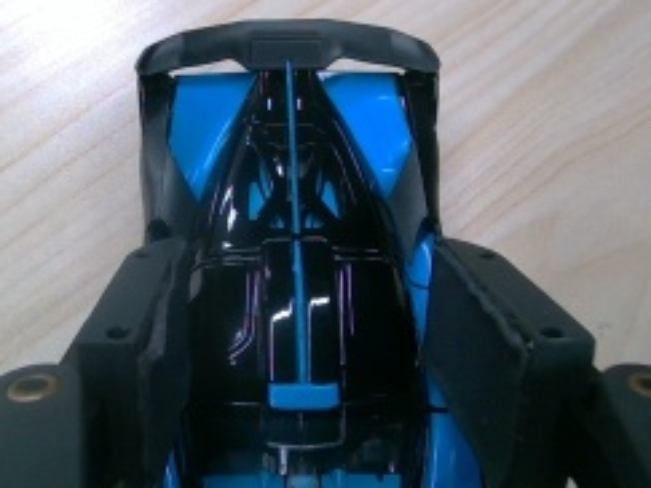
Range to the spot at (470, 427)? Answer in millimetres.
82
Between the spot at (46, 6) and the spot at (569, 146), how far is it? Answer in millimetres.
166
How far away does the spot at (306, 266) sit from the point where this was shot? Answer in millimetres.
95
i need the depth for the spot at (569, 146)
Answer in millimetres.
173
